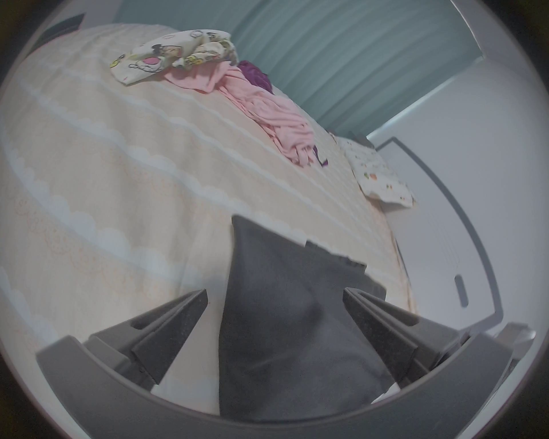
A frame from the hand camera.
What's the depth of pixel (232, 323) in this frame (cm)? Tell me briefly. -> Pixel (232, 323) lies at roughly 9.2 cm from the camera.
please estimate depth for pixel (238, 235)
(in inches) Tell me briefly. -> In camera coordinates, pixel (238, 235) has a depth of 5.0 in.
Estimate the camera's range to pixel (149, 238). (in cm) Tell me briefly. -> Seen from the camera, pixel (149, 238) lies at a depth of 8.5 cm.
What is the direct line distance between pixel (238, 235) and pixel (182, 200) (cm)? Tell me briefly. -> The Euclidean distance from pixel (238, 235) to pixel (182, 200) measures 5.7 cm.
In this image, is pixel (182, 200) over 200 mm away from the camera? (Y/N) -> N
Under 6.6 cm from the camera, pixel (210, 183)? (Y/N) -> N
